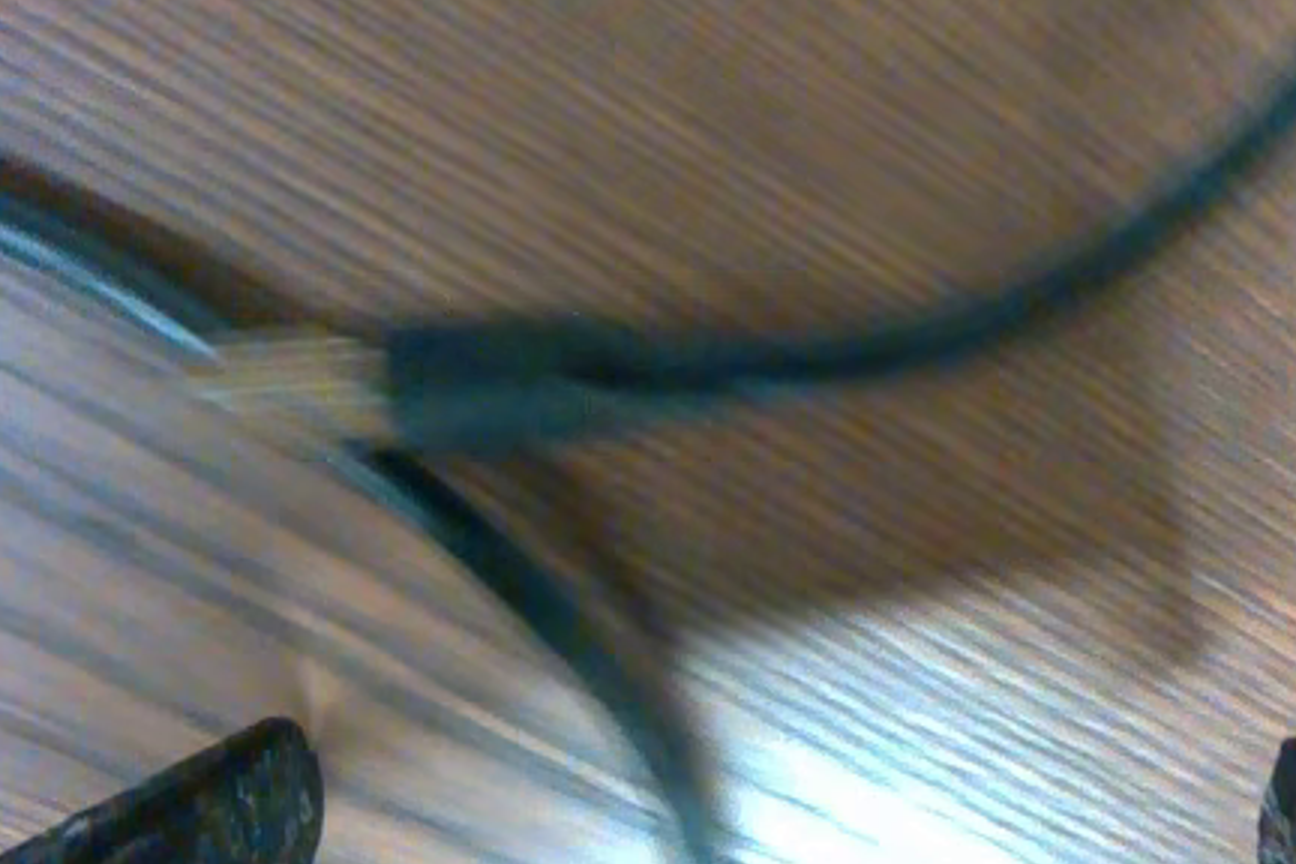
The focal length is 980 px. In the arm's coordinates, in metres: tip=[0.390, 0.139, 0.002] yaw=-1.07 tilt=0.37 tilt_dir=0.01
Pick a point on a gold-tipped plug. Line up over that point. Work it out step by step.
Gold-tipped plug: pixel (298, 379)
Where the gripper would land: (778, 733)
Gap right in the picture ≈ -0.047 m
Gap up in the picture ≈ 0.038 m
Picture right, in the arm's axes = (cos(yaw), sin(yaw)) = (cos(-1.07), sin(-1.07)) = (0.480, -0.877)
Picture up, in the arm's axes = (-sin(yaw), cos(yaw)) = (0.877, 0.480)
Move = gap right × picture right + gap up × picture up = -0.047 × (0.480, -0.877) + 0.038 × (0.877, 0.480) = (0.011, 0.059) m
Target = tip + move = (0.390, 0.139) + (0.011, 0.059) = (0.401, 0.198) m
Distance to move = √(0.011² + 0.059²) = 0.060 m
Already lined up (within 0.02 m)? 0.060 ≥ 0.02, so no
